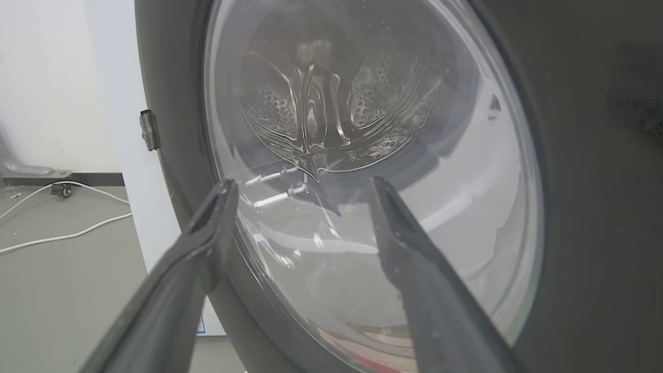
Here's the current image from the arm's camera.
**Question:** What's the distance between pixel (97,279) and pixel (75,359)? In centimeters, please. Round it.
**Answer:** ~21 centimeters

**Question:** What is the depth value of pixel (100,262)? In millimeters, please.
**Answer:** Somewhere near 790 millimeters.

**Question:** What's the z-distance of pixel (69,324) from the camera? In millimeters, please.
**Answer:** 642 millimeters or so.

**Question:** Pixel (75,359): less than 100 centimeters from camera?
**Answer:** yes

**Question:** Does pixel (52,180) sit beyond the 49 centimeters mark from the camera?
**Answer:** yes

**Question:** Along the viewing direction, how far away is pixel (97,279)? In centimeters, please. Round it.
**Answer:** 75 centimeters, roughly.

